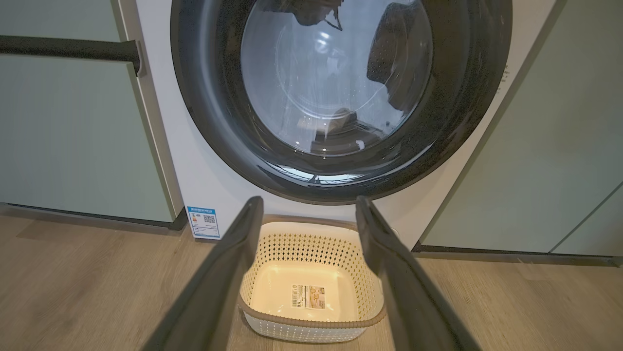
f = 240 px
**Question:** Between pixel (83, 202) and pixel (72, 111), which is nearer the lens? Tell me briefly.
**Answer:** Should be pixel (72, 111).

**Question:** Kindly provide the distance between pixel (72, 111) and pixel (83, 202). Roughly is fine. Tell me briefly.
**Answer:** Somewhere around 0.25 metres.

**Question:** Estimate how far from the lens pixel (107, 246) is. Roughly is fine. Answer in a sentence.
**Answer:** It's 0.61 metres away.

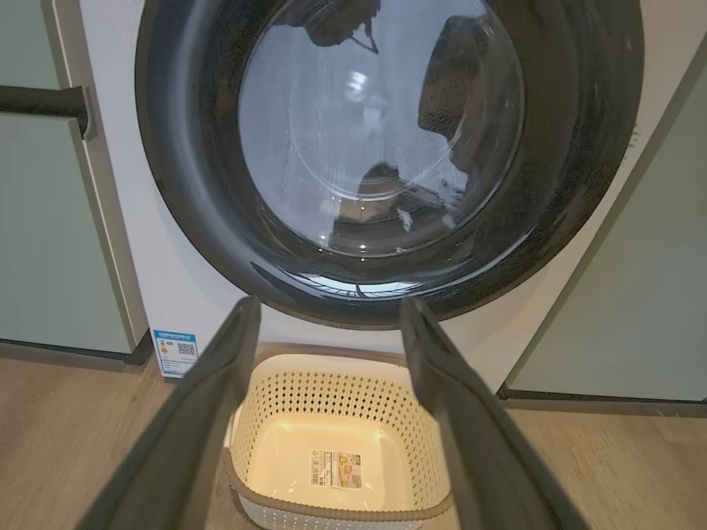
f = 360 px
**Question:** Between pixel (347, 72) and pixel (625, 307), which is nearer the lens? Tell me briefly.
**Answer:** Should be pixel (347, 72).

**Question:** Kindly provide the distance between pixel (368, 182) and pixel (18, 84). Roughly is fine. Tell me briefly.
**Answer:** Somewhere around 0.38 metres.

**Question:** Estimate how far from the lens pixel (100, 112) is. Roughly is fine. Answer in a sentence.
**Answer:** It's 0.36 metres away.

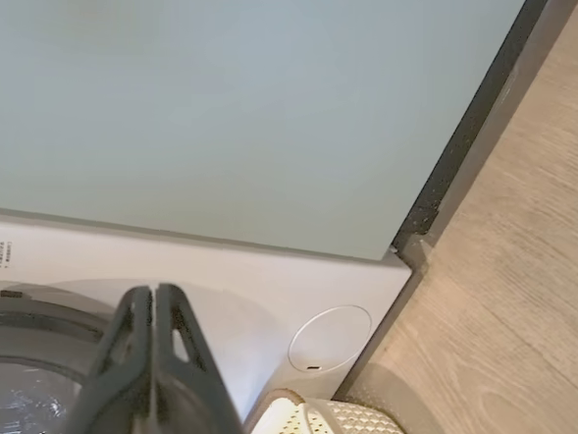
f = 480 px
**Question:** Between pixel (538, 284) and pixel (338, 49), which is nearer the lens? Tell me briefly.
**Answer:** Should be pixel (338, 49).

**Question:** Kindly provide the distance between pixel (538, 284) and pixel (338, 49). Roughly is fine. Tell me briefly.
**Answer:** Somewhere around 0.29 metres.

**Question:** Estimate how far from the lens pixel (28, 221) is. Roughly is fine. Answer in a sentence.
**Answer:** It's 0.36 metres away.

